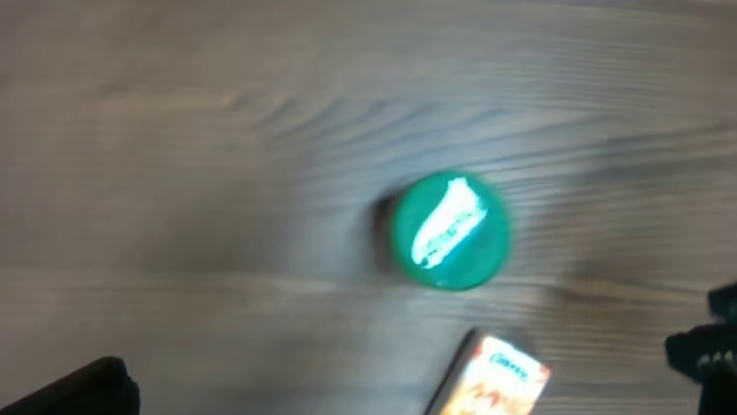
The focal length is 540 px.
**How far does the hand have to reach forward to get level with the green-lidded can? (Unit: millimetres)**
approx. 181 millimetres

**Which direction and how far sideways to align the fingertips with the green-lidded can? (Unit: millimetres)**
right 28 millimetres

